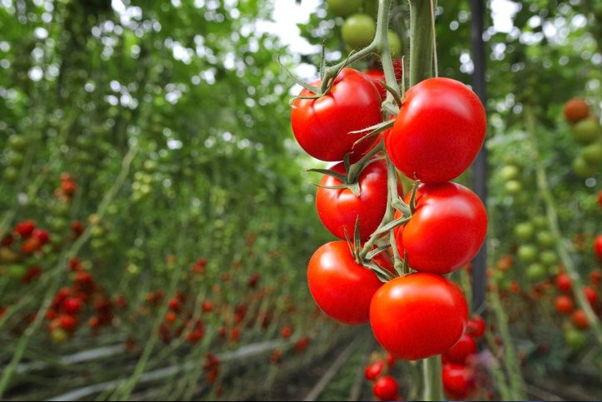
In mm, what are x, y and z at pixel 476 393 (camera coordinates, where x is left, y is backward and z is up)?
(-352, -826, -385)

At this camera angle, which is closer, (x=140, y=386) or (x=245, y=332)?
(x=140, y=386)

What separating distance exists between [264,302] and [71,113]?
1.98m

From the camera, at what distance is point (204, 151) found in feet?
6.76

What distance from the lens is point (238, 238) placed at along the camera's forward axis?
2824 mm

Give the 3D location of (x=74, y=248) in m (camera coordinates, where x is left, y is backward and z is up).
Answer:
(0.74, -1.34, -0.15)

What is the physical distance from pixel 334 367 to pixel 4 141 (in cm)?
263

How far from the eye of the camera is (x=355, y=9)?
2.32ft

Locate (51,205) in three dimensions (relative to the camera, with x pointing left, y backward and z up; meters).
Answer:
(1.03, -1.71, -0.02)

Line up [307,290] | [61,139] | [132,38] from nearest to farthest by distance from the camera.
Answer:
[61,139] < [132,38] < [307,290]

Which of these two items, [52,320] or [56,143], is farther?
[52,320]

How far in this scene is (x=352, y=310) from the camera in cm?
39

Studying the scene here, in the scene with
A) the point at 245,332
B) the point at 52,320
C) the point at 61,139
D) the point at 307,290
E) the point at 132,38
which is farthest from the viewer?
the point at 307,290

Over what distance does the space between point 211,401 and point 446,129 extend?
1676 millimetres

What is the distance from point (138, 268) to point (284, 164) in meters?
1.28

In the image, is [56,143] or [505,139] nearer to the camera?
[56,143]

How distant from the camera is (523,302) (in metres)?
3.52

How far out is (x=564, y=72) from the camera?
6.87 feet

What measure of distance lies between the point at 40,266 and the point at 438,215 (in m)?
1.80

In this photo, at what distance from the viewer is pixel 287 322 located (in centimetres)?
456

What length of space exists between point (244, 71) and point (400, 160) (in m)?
1.97

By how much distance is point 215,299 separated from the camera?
2.50m

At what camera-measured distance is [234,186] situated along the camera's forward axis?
2.51 metres
